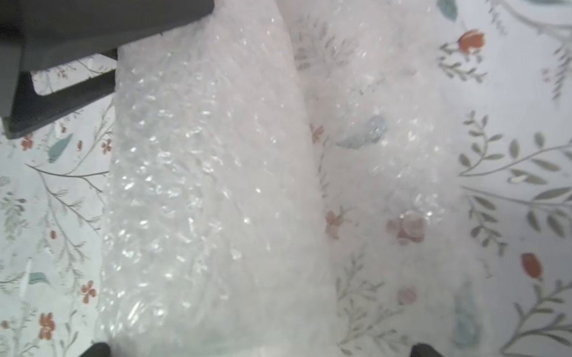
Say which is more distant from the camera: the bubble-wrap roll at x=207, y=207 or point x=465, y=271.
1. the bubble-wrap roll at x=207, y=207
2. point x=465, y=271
2
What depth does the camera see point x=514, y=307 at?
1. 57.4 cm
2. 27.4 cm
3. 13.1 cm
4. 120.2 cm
3
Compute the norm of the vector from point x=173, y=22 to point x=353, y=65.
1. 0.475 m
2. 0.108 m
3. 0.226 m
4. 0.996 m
2
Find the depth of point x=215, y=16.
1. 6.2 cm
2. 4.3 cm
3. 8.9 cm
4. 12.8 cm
4
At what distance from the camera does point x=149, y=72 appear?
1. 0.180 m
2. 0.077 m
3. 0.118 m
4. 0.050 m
3
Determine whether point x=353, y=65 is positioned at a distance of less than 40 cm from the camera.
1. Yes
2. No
1
